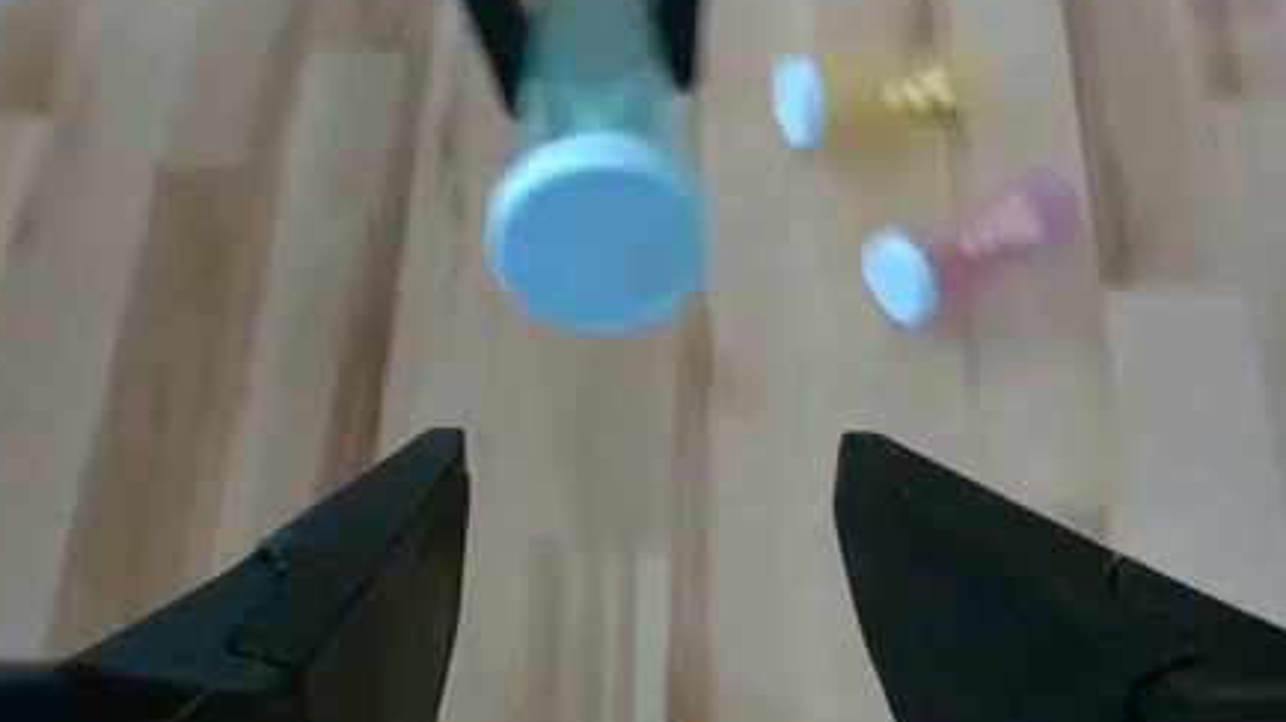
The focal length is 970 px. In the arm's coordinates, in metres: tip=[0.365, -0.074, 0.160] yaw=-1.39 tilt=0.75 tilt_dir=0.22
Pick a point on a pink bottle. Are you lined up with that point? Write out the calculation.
Pink bottle: pixel (928, 268)
Where the gripper would land if lowered vertically: (644, 621)
Offset right in the picture ≈ 0.082 m
Offset up in the picture ≈ 0.094 m
Picture right, in the arm's axes = (cos(yaw), sin(yaw)) = (cos(-1.39), sin(-1.39)) = (0.180, -0.984)
Picture up, in the arm's axes = (-sin(yaw), cos(yaw)) = (0.984, 0.180)
Move = offset right · picture right + offset up · picture up = 0.082 · (0.180, -0.984) + 0.094 · (0.984, 0.180) = (0.107, -0.064) m
New position = tip + move = (0.365, -0.074) + (0.107, -0.064) = (0.472, -0.138) m
Length of the move = √(0.107² + (-0.064)²) = 0.125 m
Lined up (within 0.02 m)? 0.125 ≥ 0.02, so no
